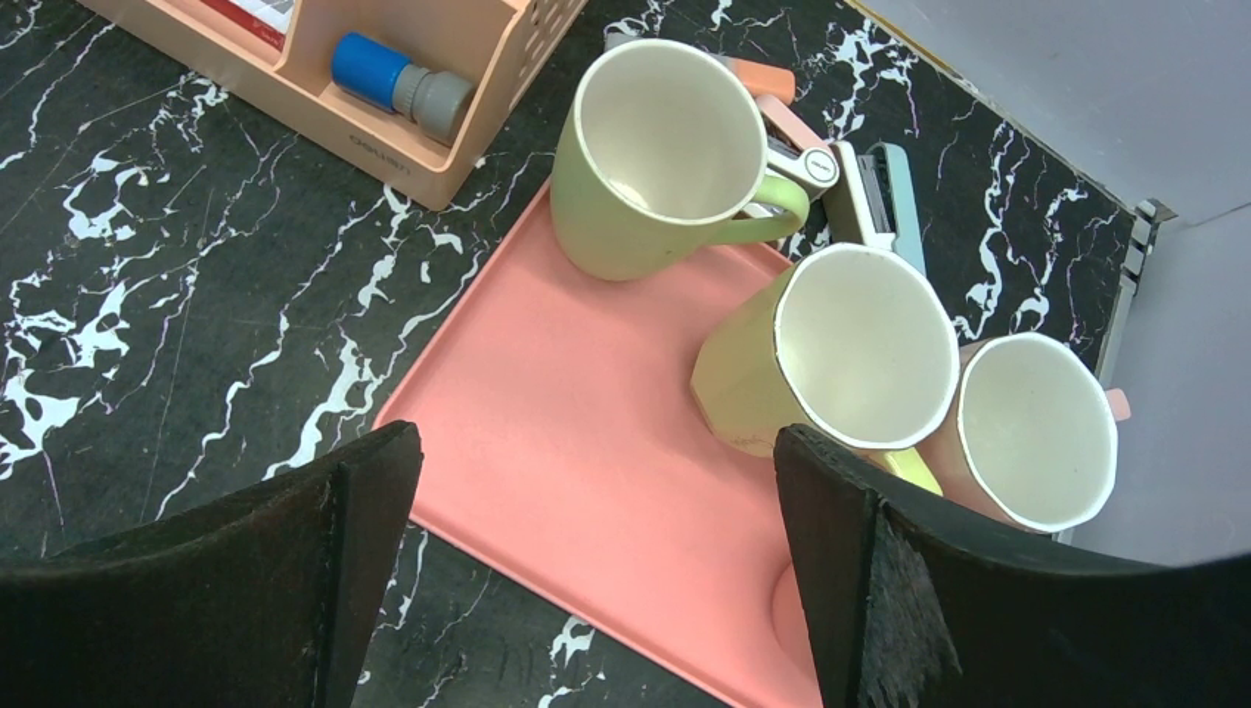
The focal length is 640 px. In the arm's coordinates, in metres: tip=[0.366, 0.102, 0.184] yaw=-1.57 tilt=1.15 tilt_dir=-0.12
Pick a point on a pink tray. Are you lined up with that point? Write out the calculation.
Pink tray: pixel (584, 487)
Spot straight below the gripper: (514, 486)
Error right in the image ≈ 0.034 m
Error up in the image ≈ 0.000 m
Image right, in the arm's axes = (cos(yaw), sin(yaw)) = (cos(-1.57), sin(-1.57)) = (0.001, -1.000)
Image up, in the arm's axes = (-sin(yaw), cos(yaw)) = (1.000, 0.001)
Move = error right * image right + error up * image up = 0.034 * (0.001, -1.000) + 0.000 * (1.000, 0.001) = (0.000, -0.034) m
New position = tip + move = (0.366, 0.102) + (0.000, -0.034) = (0.366, 0.068) m
Length of the move = sqrt(0.000^2 + (-0.034)^2) = 0.034 m
Lined up (within 0.02 m)? 0.034 >= 0.02, so no
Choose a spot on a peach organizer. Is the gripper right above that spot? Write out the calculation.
Peach organizer: pixel (489, 40)
Spot straight below the gripper: (514, 486)
Error right in the image ≈ -0.026 m
Error up in the image ≈ 0.191 m
Image right, in the arm's axes = (cos(yaw), sin(yaw)) = (cos(-1.57), sin(-1.57)) = (0.001, -1.000)
Image up, in the arm's axes = (-sin(yaw), cos(yaw)) = (1.000, 0.001)
Move = error right * image right + error up * image up = -0.026 * (0.001, -1.000) + 0.191 * (1.000, 0.001) = (0.191, 0.026) m
New position = tip + move = (0.366, 0.102) + (0.191, 0.026) = (0.557, 0.128) m
Length of the move = sqrt(0.191^2 + 0.026^2) = 0.193 m
Lined up (within 0.02 m)? 0.193 >= 0.02, so no
